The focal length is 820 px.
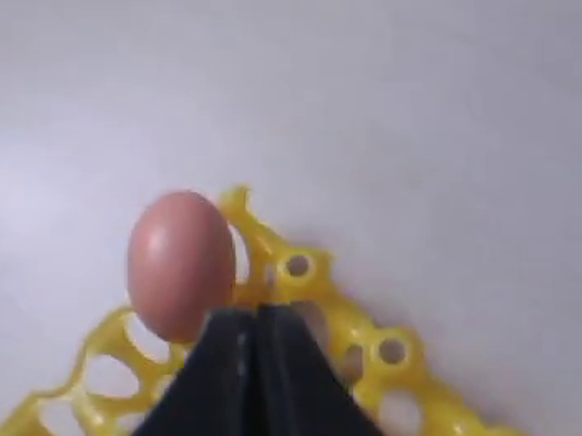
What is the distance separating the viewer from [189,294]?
0.952 ft

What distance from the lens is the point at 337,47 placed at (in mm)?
395

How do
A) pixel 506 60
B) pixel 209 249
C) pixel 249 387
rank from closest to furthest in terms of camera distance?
pixel 249 387 → pixel 209 249 → pixel 506 60

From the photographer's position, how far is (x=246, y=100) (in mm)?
398

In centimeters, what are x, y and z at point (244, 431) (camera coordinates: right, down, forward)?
(-0.5, 2.2, 8.8)

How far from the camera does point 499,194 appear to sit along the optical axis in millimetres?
350

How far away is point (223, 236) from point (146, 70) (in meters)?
0.155

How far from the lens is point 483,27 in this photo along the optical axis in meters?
0.379

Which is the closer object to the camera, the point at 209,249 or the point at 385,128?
the point at 209,249

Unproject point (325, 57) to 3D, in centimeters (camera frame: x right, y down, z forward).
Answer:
(1.7, -7.9, 39.5)

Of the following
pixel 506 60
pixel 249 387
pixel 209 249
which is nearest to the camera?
pixel 249 387

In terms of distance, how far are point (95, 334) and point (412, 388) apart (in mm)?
127

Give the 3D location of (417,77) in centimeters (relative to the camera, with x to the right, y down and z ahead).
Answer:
(5.9, -6.6, 37.9)

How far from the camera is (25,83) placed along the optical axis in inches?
17.22

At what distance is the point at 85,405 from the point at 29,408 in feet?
0.078

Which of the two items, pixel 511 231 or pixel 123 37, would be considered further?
pixel 123 37

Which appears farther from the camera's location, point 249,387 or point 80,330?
point 80,330

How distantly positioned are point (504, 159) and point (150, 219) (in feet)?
0.509

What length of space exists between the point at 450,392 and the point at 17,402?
0.191m

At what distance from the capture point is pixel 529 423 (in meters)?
0.317

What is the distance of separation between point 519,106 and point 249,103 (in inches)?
4.97

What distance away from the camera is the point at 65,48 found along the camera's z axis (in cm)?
43.9

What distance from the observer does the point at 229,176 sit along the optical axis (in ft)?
1.265
